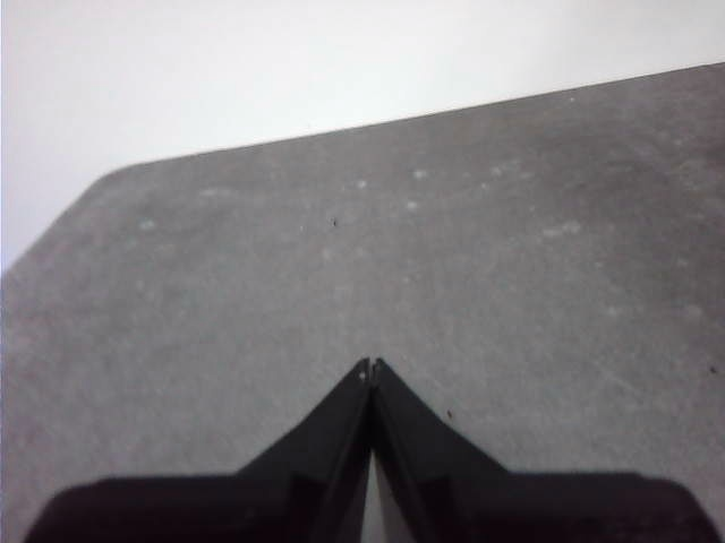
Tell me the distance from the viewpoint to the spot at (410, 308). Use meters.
About 0.369 m from the camera.
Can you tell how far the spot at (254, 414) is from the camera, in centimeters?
Somewhere near 30.9 cm.
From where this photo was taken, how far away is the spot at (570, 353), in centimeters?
Depth: 30.9 cm.
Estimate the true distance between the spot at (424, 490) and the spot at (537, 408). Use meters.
My estimate is 0.229 m.
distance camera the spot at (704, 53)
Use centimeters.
I'd say 69.0 cm.
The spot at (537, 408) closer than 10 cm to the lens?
No
